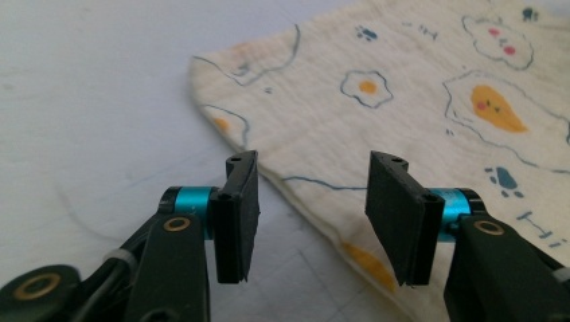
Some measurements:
Estimate the distance that separates the spot at pixel x=399, y=75 and the spot at pixel x=342, y=264. Give it in mm. Number only.
121
The spot at pixel x=425, y=270 is how far from the spot at pixel x=550, y=218? Give it in mm. Number only.
113
In terms of depth, which comes first from the camera: the spot at pixel x=399, y=75 or the spot at pixel x=27, y=244?
spot at pixel x=27, y=244
